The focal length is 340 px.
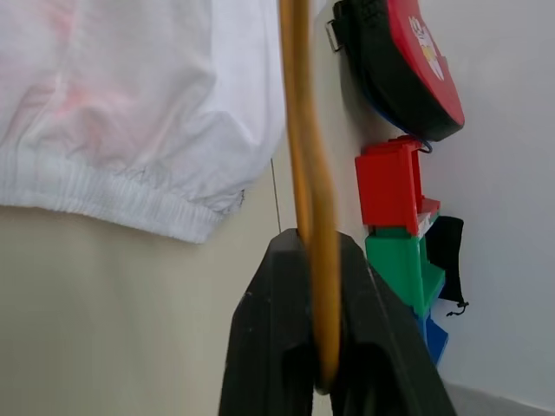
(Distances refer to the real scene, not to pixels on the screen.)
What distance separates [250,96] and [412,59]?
21.7cm

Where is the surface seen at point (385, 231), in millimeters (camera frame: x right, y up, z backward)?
(159, -34, -486)

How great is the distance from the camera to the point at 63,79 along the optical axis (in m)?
0.166

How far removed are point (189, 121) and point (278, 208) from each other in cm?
15.3

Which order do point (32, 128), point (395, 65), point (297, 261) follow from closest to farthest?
point (297, 261), point (32, 128), point (395, 65)

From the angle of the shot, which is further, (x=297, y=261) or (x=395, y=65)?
(x=395, y=65)

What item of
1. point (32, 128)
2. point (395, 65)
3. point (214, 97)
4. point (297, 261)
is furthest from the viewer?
point (395, 65)

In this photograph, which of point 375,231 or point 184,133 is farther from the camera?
point 375,231

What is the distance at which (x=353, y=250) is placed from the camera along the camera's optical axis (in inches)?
2.89

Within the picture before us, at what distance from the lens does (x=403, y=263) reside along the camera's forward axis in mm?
465

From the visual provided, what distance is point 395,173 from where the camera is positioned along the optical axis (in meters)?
0.439

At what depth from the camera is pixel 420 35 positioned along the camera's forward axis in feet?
1.375

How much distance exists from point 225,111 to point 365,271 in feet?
0.624

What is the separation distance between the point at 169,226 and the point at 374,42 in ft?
1.013

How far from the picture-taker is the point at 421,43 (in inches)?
16.32

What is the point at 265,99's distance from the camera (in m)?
0.271

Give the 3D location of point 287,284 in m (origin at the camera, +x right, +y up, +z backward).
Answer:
(0.003, -0.015, -0.065)

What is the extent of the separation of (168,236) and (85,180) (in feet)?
0.211

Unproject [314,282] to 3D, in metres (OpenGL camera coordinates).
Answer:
(0.007, -0.013, -0.061)

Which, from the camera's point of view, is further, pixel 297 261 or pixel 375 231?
pixel 375 231

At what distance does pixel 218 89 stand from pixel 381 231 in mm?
341

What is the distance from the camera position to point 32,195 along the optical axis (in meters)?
0.161

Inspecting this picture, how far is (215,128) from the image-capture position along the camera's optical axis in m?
0.226
